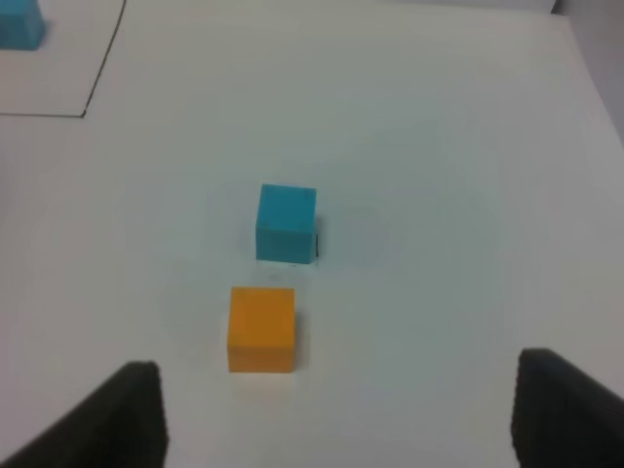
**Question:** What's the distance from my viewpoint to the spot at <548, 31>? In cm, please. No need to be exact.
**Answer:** approximately 65 centimetres

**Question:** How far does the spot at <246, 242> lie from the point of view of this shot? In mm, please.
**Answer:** approximately 448 millimetres

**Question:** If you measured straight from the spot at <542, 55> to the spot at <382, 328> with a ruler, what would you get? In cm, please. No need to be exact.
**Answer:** approximately 39 centimetres

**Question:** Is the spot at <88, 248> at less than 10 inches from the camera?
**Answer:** no

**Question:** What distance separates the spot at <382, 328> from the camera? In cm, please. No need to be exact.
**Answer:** approximately 40 centimetres

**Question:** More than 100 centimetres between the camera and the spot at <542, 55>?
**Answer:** no

